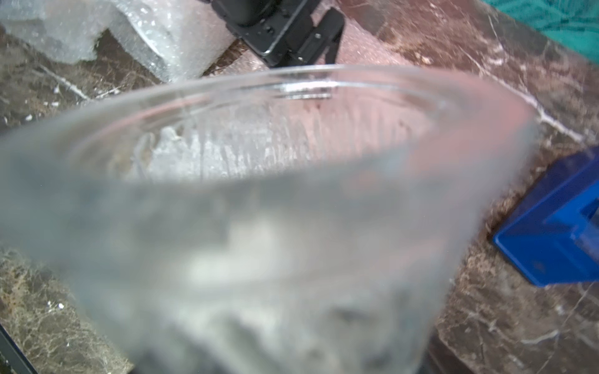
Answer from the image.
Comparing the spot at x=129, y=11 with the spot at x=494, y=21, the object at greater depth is the spot at x=494, y=21.
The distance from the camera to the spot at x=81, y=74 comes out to 0.268 metres.
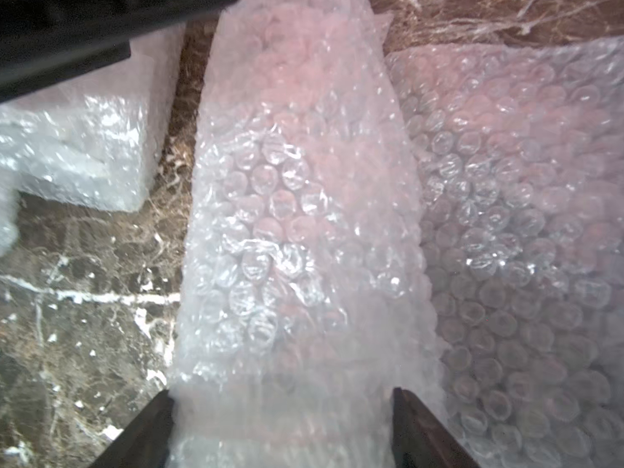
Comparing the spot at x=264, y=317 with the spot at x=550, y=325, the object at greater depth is the spot at x=550, y=325.
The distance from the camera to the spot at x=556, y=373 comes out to 0.113 metres.
